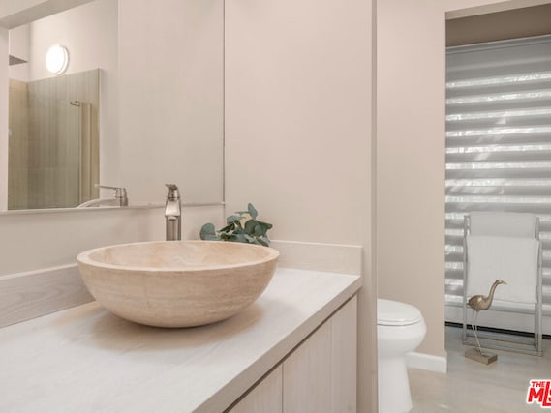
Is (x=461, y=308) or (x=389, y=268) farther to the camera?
(x=461, y=308)

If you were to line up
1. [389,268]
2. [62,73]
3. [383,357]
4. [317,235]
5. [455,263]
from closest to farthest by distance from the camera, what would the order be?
[62,73], [317,235], [383,357], [389,268], [455,263]

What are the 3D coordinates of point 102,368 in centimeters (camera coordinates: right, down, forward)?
(-24, 23, 54)

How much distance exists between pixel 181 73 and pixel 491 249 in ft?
7.25

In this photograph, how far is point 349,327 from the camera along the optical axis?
3.59ft

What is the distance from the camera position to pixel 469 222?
2738 millimetres

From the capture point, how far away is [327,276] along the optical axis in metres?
1.18

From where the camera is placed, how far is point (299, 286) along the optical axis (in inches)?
40.6

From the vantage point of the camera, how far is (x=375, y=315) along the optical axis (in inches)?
48.5

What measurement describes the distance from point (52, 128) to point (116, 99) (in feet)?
0.76

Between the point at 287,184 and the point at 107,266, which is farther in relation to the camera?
the point at 287,184

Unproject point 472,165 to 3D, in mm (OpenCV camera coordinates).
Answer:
(1417, -293, 2876)

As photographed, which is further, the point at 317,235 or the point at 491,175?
the point at 491,175

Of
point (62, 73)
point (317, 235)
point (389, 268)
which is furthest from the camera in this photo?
point (389, 268)

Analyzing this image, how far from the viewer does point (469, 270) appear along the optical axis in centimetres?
259

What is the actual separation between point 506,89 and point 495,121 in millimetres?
232

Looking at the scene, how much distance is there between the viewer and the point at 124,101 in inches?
40.9

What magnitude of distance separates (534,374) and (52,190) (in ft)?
8.37

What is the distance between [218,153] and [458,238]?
7.31 feet

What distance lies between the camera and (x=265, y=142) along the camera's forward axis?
1330 mm

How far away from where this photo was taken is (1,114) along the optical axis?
0.74 m

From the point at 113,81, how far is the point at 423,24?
199 centimetres

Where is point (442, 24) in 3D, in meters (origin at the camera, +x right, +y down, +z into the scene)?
(0.95, -1.04, 2.28)
